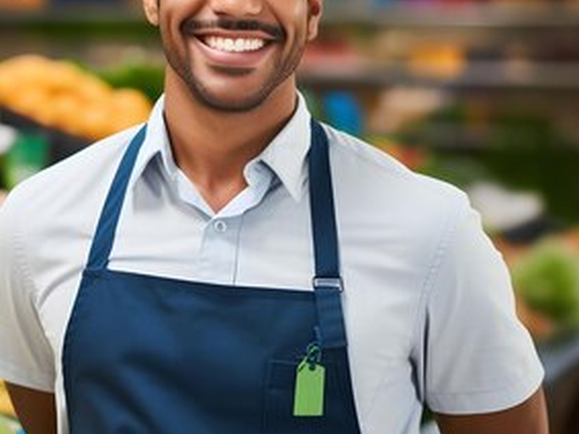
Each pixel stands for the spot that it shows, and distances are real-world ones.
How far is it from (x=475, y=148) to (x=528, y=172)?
3.44 feet

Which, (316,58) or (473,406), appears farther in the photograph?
(316,58)

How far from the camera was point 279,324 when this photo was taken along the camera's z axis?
1.70 m

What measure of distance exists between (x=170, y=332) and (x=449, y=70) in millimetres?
8074

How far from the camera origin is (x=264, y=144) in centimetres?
179

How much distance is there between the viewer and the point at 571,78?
952 cm

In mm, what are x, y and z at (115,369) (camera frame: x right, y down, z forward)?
(-204, 178, 1727)

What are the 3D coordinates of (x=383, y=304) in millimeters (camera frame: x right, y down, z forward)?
(109, 101, 1730)

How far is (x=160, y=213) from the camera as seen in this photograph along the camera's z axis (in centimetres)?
179

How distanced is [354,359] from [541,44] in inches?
318

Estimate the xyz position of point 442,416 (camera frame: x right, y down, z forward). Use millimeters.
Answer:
(188, 244, 1836)

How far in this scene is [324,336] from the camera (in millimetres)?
1692

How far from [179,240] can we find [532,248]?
11.6ft

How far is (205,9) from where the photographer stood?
168 cm

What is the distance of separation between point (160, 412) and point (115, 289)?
6.1 inches

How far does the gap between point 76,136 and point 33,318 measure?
2752 mm

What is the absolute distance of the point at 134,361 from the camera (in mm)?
1717

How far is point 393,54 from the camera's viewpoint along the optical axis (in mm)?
9776

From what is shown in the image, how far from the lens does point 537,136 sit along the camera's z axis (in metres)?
9.01

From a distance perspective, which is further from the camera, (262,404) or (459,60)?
(459,60)

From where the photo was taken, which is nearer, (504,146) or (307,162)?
(307,162)
